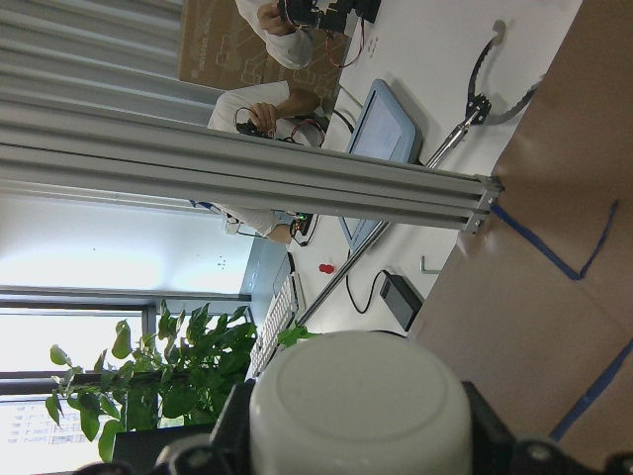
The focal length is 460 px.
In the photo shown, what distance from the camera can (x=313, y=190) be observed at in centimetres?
45.8

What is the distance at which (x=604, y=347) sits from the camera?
41.3 centimetres

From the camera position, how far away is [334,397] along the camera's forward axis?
0.389ft

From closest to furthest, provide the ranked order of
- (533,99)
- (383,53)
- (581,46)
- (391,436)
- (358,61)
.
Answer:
(391,436) < (581,46) < (533,99) < (383,53) < (358,61)

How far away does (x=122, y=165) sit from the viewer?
1.273 feet

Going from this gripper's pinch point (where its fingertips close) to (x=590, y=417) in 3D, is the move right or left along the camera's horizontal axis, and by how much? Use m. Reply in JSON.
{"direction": "right", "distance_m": 0.237}

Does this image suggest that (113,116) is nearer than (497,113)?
Yes

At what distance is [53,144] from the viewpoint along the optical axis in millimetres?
364

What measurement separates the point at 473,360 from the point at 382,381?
1.574 feet

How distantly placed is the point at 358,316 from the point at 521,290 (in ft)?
1.64

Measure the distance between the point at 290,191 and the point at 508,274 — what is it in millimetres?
267

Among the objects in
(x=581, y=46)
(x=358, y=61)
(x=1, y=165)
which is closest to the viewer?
(x=1, y=165)

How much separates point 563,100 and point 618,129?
73 mm

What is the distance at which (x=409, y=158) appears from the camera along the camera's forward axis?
2.627 ft

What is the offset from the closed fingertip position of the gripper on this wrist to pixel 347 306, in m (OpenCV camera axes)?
(0.052, 0.094, 0.856)

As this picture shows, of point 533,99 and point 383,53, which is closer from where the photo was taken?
point 533,99

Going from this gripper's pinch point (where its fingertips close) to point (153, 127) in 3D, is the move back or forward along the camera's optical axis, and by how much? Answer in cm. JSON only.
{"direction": "forward", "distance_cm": 22.7}

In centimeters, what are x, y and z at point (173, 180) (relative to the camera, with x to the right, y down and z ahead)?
(-13.0, -5.1, 41.1)

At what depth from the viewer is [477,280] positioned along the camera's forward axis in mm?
564

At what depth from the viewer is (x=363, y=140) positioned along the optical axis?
95.4 centimetres

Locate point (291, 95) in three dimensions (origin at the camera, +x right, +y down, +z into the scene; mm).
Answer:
(-90, -468, 1517)

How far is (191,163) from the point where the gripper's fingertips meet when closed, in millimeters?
300

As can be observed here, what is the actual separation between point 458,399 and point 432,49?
80.3 centimetres

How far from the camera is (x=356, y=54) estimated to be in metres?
1.08

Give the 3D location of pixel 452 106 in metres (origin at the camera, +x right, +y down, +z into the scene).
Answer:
(0.218, -0.213, 0.749)

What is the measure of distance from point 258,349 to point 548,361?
1.15m
